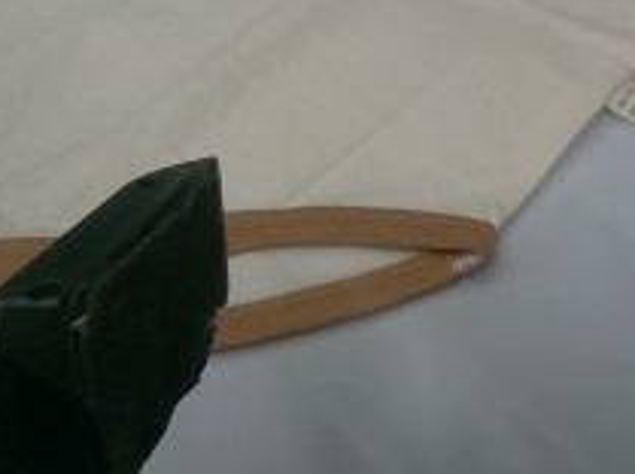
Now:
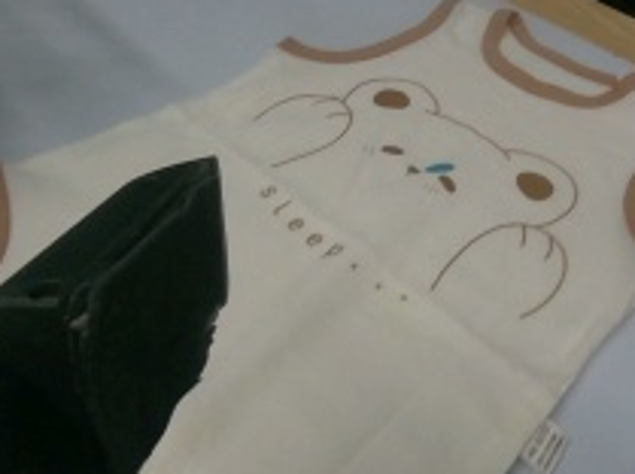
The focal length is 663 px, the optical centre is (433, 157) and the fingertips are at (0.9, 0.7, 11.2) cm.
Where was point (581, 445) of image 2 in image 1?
out of view
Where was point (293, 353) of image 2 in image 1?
[318, 31]
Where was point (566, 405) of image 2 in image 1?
out of view
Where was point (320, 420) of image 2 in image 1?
[354, 85]
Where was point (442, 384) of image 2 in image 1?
[502, 48]
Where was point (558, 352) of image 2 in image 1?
out of view
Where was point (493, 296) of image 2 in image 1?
out of view
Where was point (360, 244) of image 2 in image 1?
out of view
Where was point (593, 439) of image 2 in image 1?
out of view
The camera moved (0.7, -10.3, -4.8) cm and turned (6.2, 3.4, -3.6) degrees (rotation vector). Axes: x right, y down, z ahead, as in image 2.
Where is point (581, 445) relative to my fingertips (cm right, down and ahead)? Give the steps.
Same point in image 1: out of view, so can't triangulate
Estimated depth ~ 25.3 cm
Right of the camera = (x - centre x) * depth / focal length = (581 - 433) * 25.3 / 663 = 5.6 cm
Down from the camera = (y - centre y) * depth / focal length = (445 - 157) * 25.3 / 663 = 11.0 cm
Offset = (right, down, depth) - fingertips = (5.6, 11.0, 25.3) - (0.9, 0.7, 11.2) = (4.7, 10.3, 14.1) cm
Between the fingers? no
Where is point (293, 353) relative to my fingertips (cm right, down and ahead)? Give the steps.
Same point in image 1: (318, 31)
Lens distortion: small
Corrected for the turn = (318, 31) rotated by (-6.2, -3.4, 3.6) degrees = (285, 95)
Parallax in y = 95 - 353 = -258 px
Pixels from centre = 95 - 157 = -62 px
Depth = (focal length * move down - pixels from centre * move ahead) / parallax = (663 * (-10.3) - (-62) * (-4.8)) / (-258) = (-6828.9 - 297.6) / (-258) = -7126.5 / (-258) = 27.6 cm
Right of the camera = (x - centre x) * depth / focal length = (293 - 433) * 27.6 / 663 = -5.8 cm
Down from the camera = (y - centre y) * depth / focal length = (353 - 157) * 27.6 / 663 = 8.2 cm
Offset = (right, down, depth) - fingertips = (-5.8, 8.2, 27.6) - (0.9, 0.7, 11.2) = (-6.7, 7.5, 16.4) cm
Between the fingers? no
